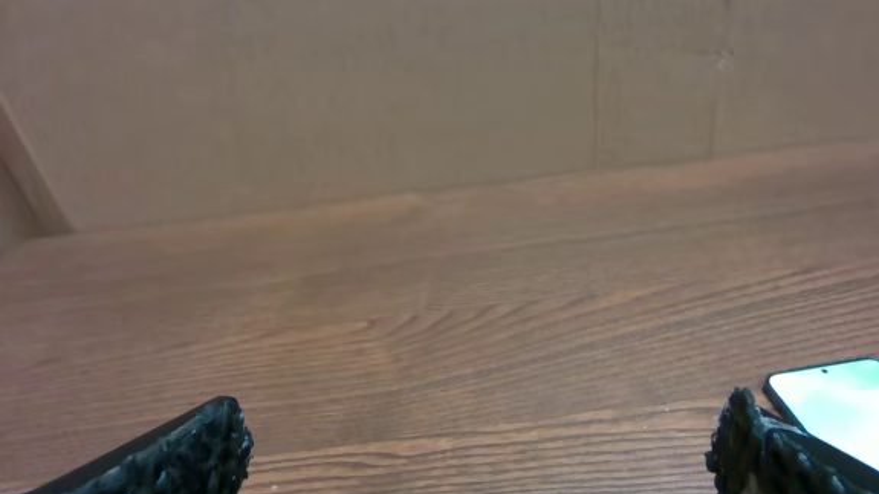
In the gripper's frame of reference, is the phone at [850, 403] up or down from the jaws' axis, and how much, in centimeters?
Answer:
Down by 12.7 cm
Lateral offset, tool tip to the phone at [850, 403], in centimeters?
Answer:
Right by 20.3 cm
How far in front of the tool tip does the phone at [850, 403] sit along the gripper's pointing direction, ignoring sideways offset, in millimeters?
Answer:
140 mm
